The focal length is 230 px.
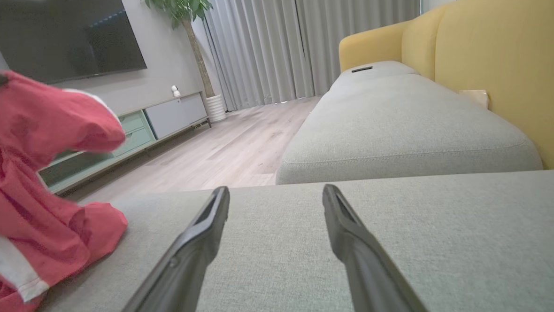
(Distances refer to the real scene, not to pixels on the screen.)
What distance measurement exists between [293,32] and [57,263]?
3.732 meters

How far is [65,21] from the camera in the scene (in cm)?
191.2

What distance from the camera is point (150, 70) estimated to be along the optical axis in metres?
2.769

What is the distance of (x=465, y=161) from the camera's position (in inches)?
17.77

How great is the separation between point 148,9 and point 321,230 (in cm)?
352.3

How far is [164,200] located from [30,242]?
222 millimetres

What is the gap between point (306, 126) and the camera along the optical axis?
2.597 feet

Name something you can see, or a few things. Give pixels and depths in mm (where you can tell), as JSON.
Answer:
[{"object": "lifted garment", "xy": [33, 183], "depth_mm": 254}, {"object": "TV cabinet", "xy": [127, 131]}]

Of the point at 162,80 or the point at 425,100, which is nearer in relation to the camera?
the point at 425,100

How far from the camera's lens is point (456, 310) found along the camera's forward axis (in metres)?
0.147

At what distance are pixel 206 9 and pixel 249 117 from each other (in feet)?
4.691

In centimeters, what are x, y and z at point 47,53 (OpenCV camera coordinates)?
(-180.7, -81.3, 177.0)

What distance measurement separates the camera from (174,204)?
42.0cm

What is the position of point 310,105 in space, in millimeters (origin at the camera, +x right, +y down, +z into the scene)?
(420, -623, 2976)

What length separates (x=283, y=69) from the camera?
12.024ft

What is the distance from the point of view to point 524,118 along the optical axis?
0.516 m

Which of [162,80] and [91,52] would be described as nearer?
[91,52]

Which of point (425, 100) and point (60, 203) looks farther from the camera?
point (425, 100)
